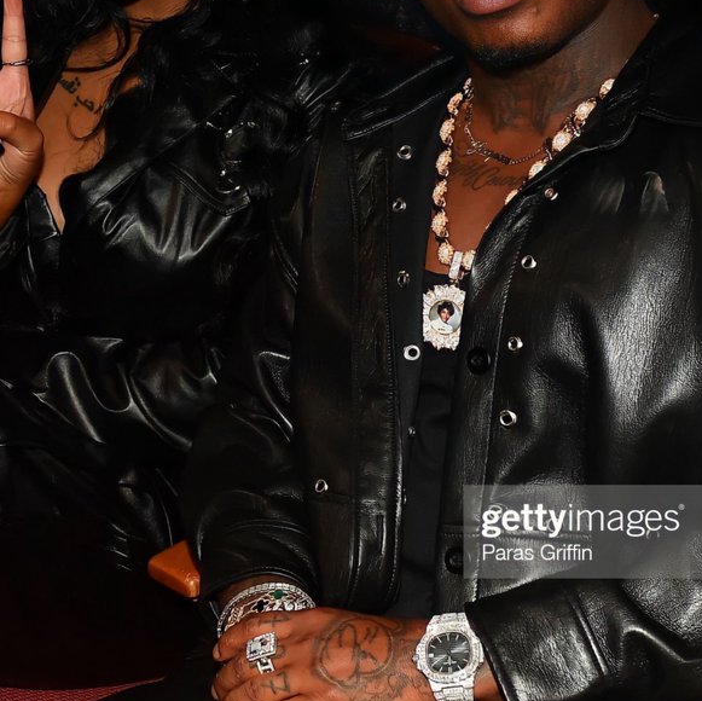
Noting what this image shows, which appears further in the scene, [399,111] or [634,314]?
[399,111]

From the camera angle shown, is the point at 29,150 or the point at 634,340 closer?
the point at 634,340

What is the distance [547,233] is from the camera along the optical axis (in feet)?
5.34

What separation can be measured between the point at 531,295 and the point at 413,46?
787 millimetres

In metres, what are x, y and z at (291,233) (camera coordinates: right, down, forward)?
(-0.07, -0.13, 1.90)

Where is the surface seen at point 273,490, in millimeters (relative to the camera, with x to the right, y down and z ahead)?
(-83, 149, 1839)

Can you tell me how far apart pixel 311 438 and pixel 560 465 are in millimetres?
289

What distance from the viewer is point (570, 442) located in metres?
1.61

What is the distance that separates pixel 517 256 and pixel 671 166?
17 cm

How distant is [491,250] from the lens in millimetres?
1653

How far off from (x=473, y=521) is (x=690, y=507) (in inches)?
8.0

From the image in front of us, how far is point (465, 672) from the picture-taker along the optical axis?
1517 millimetres

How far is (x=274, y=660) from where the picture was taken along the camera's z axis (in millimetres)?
1593

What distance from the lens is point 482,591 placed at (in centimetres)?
160

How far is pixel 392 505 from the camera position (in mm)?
1704

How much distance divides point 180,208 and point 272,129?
0.16m

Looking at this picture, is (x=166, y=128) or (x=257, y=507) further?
(x=166, y=128)

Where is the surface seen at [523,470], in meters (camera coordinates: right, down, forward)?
(0.16, 0.11, 1.61)

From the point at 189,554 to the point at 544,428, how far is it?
476 millimetres

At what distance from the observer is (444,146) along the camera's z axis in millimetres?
1860

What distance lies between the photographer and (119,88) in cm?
230
